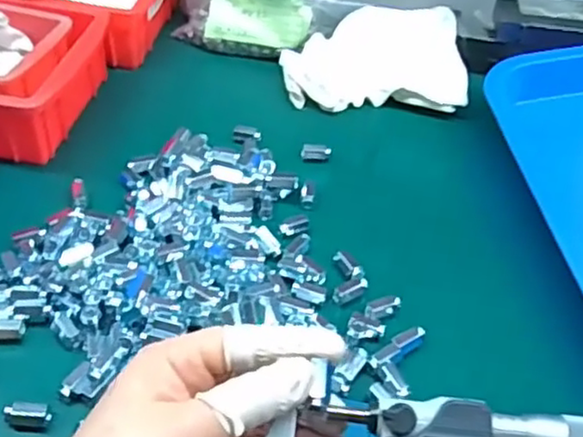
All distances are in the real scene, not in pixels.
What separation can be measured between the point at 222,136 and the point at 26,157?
0.146 metres

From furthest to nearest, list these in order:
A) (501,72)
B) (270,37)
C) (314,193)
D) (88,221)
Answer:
(270,37), (501,72), (314,193), (88,221)

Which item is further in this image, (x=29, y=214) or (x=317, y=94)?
(x=317, y=94)

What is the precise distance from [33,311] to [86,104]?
0.714ft

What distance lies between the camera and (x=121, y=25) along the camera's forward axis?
21.98 inches

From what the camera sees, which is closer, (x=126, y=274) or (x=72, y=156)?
(x=126, y=274)

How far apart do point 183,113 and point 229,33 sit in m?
0.096

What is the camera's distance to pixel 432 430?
10.49 inches

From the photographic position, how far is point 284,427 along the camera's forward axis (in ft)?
0.905

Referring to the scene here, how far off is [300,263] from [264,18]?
0.877 feet

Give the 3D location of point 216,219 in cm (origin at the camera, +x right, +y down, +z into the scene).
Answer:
(-5.0, 0.1, 45.5)

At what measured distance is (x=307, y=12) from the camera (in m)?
0.602

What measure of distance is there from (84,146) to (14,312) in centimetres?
16.7

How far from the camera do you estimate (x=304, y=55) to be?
0.586 m

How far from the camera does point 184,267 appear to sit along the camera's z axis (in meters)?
0.420

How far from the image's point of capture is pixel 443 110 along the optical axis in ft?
1.864

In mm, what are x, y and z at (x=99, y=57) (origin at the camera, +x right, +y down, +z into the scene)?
(-153, -129, 546)

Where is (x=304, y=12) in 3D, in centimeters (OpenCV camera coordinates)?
(1.1, -18.2, 60.2)

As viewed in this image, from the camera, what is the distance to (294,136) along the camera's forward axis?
550 mm

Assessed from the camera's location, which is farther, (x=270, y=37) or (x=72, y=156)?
(x=270, y=37)

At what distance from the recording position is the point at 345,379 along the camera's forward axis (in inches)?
15.16

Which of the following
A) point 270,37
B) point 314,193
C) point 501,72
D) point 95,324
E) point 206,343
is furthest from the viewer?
point 270,37
